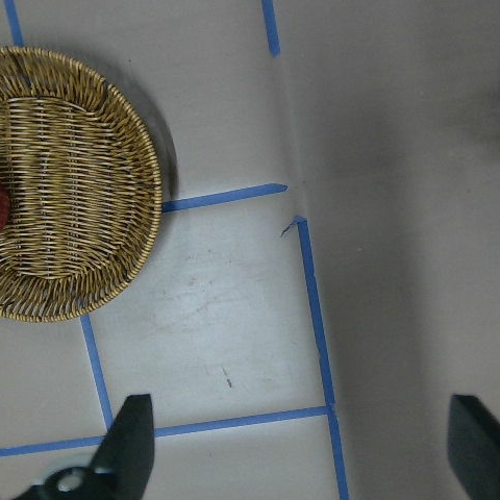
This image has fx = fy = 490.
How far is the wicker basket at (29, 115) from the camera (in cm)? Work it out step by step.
Actual size ~ 24.3 cm
Edge pixels: (38, 49), (38, 321)
Size in pixels = 321 - 49 = 272 px
Distance = focal length * actual size / size in pixels = 490 * 24.3 / 272 = 43.8 cm
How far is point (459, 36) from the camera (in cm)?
43.3
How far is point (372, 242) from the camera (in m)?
0.469
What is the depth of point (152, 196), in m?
0.439
